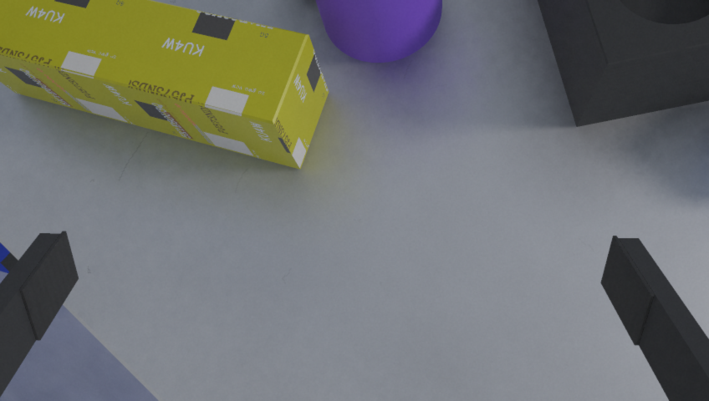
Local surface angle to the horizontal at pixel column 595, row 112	90 deg
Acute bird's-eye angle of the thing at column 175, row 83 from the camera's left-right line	18 deg
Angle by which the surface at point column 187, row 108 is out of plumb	0 deg
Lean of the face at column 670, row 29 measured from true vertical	90 deg
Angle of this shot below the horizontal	71 deg
